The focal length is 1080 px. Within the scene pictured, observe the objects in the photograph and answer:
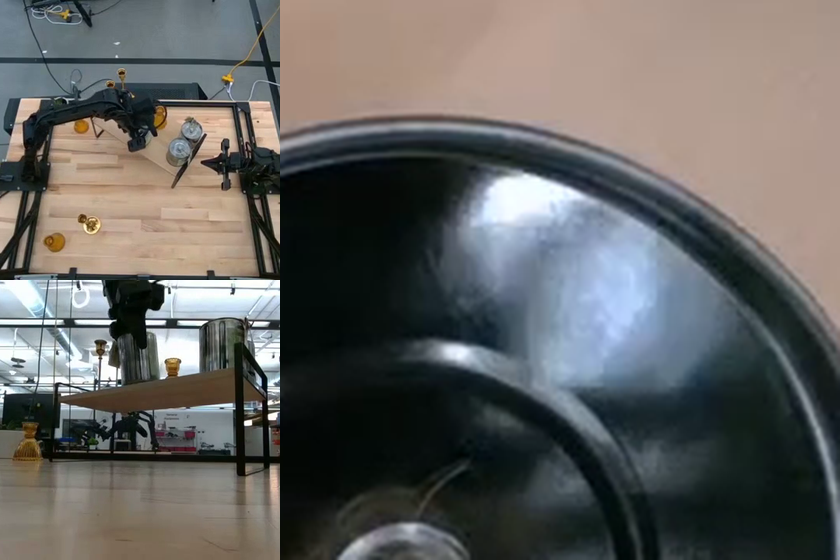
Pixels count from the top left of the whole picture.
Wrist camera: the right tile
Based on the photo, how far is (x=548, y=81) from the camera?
0.189 m

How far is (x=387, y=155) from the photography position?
0.081 meters

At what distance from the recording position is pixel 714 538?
8.2cm

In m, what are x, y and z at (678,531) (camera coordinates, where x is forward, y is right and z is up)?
(0.082, 0.008, -0.018)

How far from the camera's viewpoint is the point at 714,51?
19.4 cm

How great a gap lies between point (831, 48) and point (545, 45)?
0.155 feet

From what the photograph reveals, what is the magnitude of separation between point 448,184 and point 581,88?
0.366 feet

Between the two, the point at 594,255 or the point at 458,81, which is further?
the point at 458,81

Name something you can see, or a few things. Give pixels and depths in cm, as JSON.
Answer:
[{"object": "silver-grey ribbed metal cylinder holder", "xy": [402, 531], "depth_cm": 7.8}]

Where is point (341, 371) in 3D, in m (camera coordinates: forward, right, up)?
(0.079, -0.016, -0.007)

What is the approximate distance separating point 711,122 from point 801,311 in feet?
0.376

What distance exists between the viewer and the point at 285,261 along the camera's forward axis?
80 millimetres

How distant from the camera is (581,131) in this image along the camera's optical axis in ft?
0.622

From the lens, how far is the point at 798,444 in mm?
83

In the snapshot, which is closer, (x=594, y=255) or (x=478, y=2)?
(x=594, y=255)

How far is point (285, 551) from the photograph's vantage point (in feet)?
0.256
